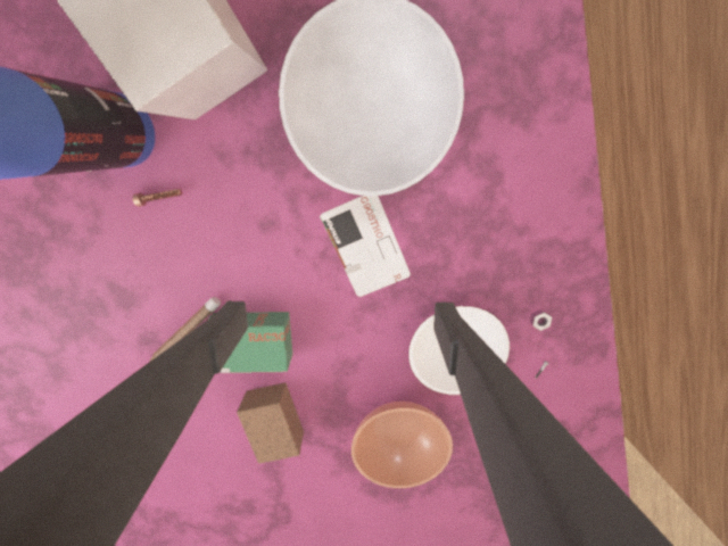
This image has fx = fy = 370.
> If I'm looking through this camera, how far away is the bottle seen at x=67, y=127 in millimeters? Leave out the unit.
212
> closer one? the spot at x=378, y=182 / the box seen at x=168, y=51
box seen at x=168, y=51
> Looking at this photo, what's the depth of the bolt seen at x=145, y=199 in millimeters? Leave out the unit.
313
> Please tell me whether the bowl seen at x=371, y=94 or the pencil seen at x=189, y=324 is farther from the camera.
pencil
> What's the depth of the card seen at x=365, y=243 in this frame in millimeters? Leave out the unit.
336
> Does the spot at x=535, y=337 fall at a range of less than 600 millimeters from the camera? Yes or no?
yes
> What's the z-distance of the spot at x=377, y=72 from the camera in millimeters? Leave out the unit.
288
